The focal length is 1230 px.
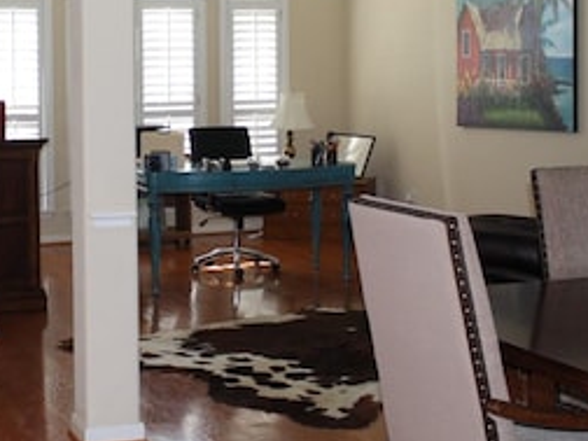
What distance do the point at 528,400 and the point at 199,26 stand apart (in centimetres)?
701

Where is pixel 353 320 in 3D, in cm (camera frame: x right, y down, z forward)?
(32, 55, 684)

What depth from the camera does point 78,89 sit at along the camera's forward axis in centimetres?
446

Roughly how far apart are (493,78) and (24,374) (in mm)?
4414

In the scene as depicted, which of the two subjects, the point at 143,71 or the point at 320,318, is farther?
the point at 143,71

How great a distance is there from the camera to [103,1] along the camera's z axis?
4.40 meters

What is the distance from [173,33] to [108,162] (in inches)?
228

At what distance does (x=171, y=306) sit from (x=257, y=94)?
140 inches

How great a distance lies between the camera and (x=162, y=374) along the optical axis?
5.69 m

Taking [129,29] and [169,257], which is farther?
[169,257]

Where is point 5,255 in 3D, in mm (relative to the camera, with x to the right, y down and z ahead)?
(-1656, 203, 6990)

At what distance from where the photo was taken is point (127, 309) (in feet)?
15.0

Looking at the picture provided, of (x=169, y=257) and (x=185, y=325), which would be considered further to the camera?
(x=169, y=257)

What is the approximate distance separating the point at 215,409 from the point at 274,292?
2638 millimetres

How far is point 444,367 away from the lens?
2.91m

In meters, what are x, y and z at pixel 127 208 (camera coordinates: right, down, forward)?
(-0.62, -0.04, 4.55)

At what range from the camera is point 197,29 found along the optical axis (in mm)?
10172

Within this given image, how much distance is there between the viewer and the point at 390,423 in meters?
3.25

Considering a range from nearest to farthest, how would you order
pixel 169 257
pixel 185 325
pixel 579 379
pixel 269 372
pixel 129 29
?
pixel 579 379, pixel 129 29, pixel 269 372, pixel 185 325, pixel 169 257

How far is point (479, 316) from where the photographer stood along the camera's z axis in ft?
9.19

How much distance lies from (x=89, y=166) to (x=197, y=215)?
5880 millimetres

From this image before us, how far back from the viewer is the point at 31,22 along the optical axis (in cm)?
942

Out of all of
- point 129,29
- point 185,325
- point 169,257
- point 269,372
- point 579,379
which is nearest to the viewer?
point 579,379
